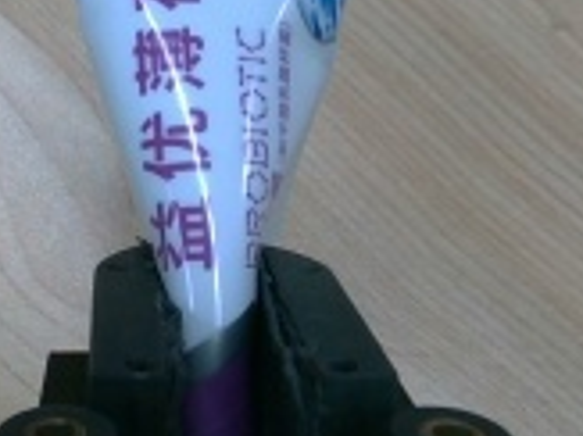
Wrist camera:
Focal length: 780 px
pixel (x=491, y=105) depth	0.181 meters
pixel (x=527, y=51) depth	0.187 meters
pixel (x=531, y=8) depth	0.190 meters
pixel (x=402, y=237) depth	0.169 meters
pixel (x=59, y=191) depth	0.159 meters
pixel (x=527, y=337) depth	0.166 meters
